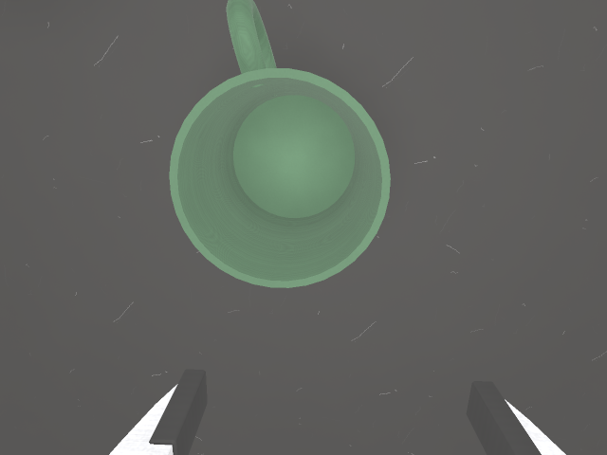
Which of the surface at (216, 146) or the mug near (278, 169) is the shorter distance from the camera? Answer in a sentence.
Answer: From the camera's viewpoint, the closer of the surface at (216, 146) and the mug near (278, 169) is the surface at (216, 146).
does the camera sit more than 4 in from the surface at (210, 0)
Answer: Yes.
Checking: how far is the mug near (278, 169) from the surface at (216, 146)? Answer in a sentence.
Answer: The surface at (216, 146) lies at a distance from the mug near (278, 169) of about 2.1 in.
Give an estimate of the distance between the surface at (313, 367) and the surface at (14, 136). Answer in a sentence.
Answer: The distance separating the surface at (313, 367) and the surface at (14, 136) is roughly 9.8 in.
